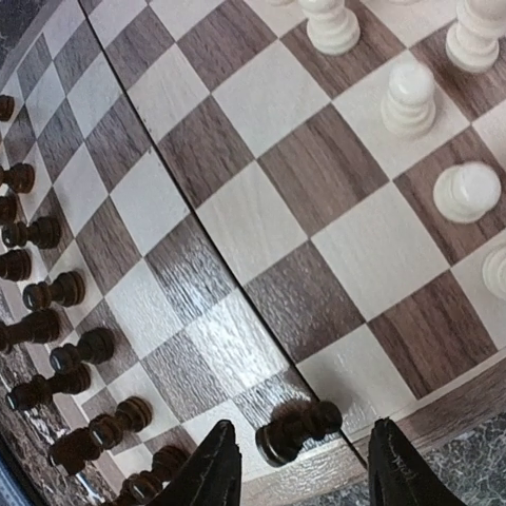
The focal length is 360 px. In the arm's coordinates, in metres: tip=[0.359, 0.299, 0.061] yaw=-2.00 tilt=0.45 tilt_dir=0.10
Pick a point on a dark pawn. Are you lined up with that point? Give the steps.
Dark pawn: pixel (281, 440)
Where the gripper would land: (314, 416)
Error right in the image ≈ -0.010 m
Error up in the image ≈ -0.008 m
Image right, in the arm's axes = (cos(yaw), sin(yaw)) = (cos(-2.00), sin(-2.00)) = (-0.416, -0.909)
Image up, in the arm's axes = (-sin(yaw), cos(yaw)) = (0.909, -0.416)
Move = error right × image right + error up × image up = -0.010 × (-0.416, -0.909) + (-0.008) × (0.909, -0.416) = (-0.003, 0.012) m
Goal = tip + move = (0.359, 0.299) + (-0.003, 0.012) = (0.356, 0.311) m
Distance to move = √((-0.003)² + 0.012²) = 0.012 m
Lined up (within 0.02 m)? 0.012 < 0.02, so yes
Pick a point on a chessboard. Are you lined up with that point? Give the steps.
Chessboard: pixel (265, 252)
Where the gripper would land: (314, 416)
Error right in the image ≈ -0.018 m
Error up in the image ≈ 0.051 m
Image right, in the arm's axes = (cos(yaw), sin(yaw)) = (cos(-2.00), sin(-2.00)) = (-0.416, -0.909)
Image up, in the arm's axes = (-sin(yaw), cos(yaw)) = (0.909, -0.416)
Move = error right × image right + error up × image up = -0.018 × (-0.416, -0.909) + 0.051 × (0.909, -0.416) = (0.054, -0.005) m
Goal = tip + move = (0.359, 0.299) + (0.054, -0.005) = (0.413, 0.294) m
Distance to move = √(0.054² + (-0.005)²) = 0.054 m
Lined up (within 0.02 m)? 0.054 ≥ 0.02, so no
